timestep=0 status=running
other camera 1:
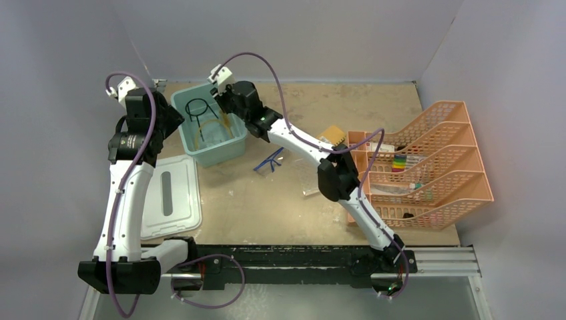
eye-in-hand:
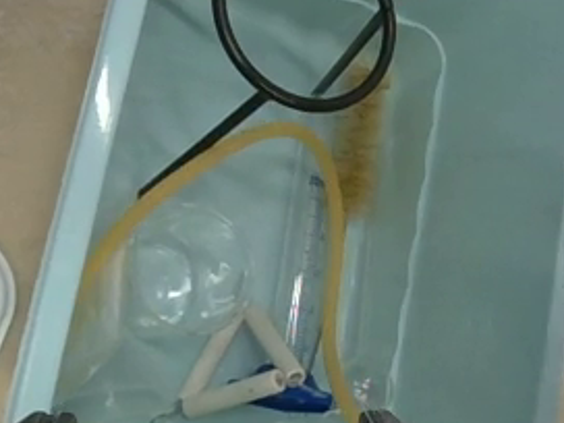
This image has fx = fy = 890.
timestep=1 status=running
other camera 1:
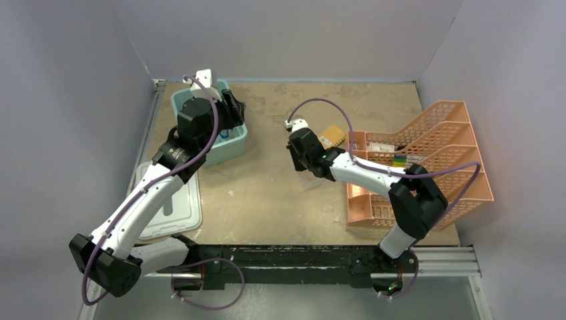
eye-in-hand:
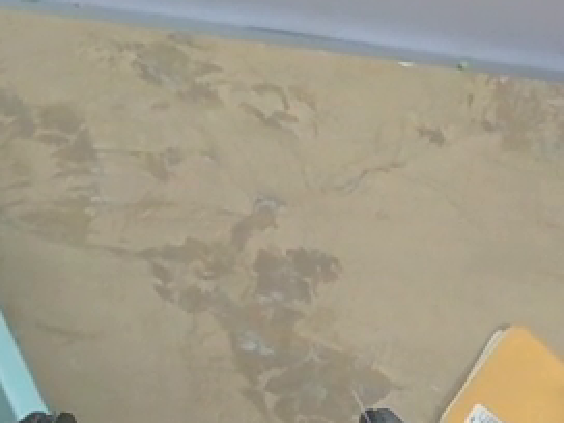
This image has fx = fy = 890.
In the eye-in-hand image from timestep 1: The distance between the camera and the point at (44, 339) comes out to 482 mm.
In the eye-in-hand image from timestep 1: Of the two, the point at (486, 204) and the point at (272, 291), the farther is the point at (486, 204).
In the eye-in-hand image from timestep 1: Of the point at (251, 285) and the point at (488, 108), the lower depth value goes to the point at (251, 285).
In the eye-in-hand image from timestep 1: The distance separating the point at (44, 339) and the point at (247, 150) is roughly 196 mm.
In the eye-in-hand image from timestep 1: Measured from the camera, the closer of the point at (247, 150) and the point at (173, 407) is the point at (173, 407).
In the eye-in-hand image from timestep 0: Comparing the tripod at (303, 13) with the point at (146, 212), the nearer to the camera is the point at (146, 212).
